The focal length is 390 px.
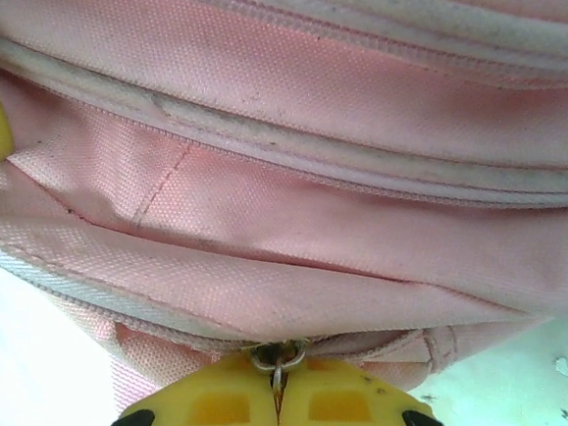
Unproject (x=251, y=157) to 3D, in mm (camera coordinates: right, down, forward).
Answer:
(-7, -12, 88)

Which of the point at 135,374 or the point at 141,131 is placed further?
the point at 135,374

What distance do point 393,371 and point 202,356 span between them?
2.18 inches

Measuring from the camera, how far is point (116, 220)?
9.1 centimetres

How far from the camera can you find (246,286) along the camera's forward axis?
3.19 inches

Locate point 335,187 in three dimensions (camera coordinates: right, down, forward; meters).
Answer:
(0.012, -0.006, 0.093)

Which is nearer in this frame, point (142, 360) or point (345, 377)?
point (345, 377)

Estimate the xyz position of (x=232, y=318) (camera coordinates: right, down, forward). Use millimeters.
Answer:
(-11, 22, 78)

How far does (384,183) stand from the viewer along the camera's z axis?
0.285 ft

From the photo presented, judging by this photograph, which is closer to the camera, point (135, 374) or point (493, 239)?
point (493, 239)

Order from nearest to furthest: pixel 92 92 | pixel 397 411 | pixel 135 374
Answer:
pixel 397 411, pixel 92 92, pixel 135 374

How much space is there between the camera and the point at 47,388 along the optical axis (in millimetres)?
139

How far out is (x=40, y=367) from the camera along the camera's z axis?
13.9 centimetres

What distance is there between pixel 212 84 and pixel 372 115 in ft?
0.108

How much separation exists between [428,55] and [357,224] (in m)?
0.038

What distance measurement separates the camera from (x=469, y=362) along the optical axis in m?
0.140

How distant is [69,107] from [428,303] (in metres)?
0.097

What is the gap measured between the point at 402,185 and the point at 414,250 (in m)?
0.015

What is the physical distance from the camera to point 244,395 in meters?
0.070

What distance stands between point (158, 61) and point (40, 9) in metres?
0.027

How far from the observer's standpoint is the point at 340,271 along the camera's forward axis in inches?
3.45

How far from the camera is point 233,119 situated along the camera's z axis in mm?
83

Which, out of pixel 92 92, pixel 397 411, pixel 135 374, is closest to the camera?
pixel 397 411
